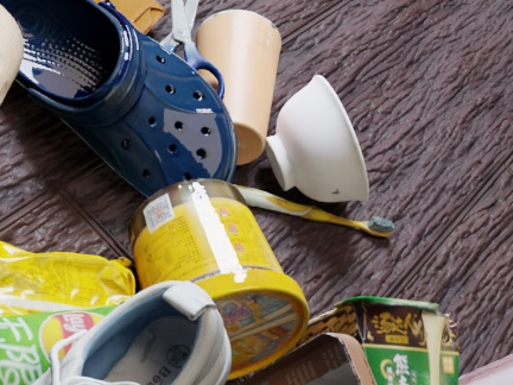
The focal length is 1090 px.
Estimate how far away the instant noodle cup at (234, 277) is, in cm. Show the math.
Edge pixels: (158, 190), (268, 364)
True size across the view: about 15.1 cm
Apparent size = sqrt((268 - 158)^2 + (364 - 190)^2) = 206 px
Distance from the camera = focal length * true size / apparent size = 1090 * 15.1 / 206 = 79.9 cm
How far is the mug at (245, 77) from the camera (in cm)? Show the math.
Edge pixels: (216, 13), (263, 154)
True size across the view: about 13.1 cm
Apparent size = sqrt((263 - 216)^2 + (154 - 13)^2) = 149 px
Distance from the camera = focal length * true size / apparent size = 1090 * 13.1 / 149 = 95.8 cm
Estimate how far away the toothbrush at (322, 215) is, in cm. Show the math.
Edge pixels: (239, 193), (394, 230)
True size across the view: about 14.0 cm
Apparent size = sqrt((394 - 239)^2 + (230 - 193)^2) = 159 px
Distance from the camera = focal length * true size / apparent size = 1090 * 14.0 / 159 = 96.0 cm
